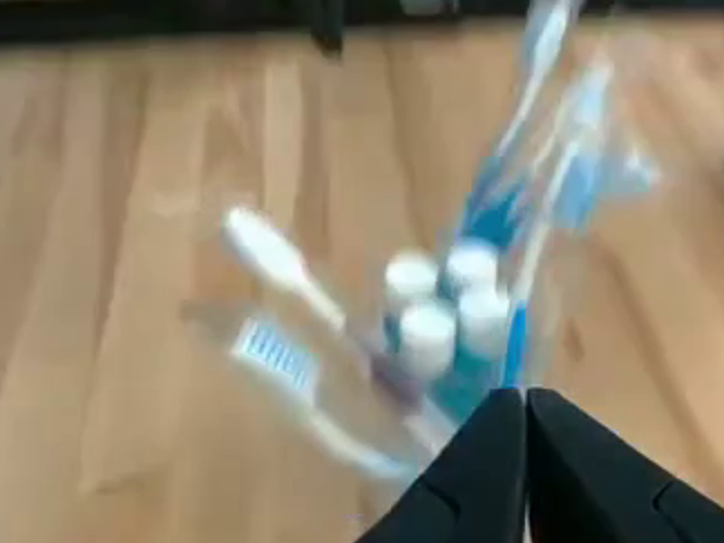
**Any idea how far the spot at pixel (651, 541) is from the spot at pixel (564, 479) in millimetres? A rough figure will do. Tell me briefly.**
About 19 millimetres.

**Which has the larger distance to the camera, the spot at pixel (564, 479) or the spot at pixel (72, 269)? Answer in a sentence.**
The spot at pixel (72, 269), it's more distant.

**Pick the nearer of the spot at pixel (651, 541) and the spot at pixel (436, 231). Answer in a sentence.**
That's the spot at pixel (651, 541).

**Not the pixel distance, the real one: how far is the spot at pixel (108, 39) from the spot at pixel (432, 36) in millimetres? A rough figure will do. Tell me briefly.**
roughly 272 millimetres

**Please tell me the depth of the spot at pixel (112, 465) as seen from the camera. (in millimetres) A rough figure will do. Tell me briefly.**
365 millimetres from the camera.

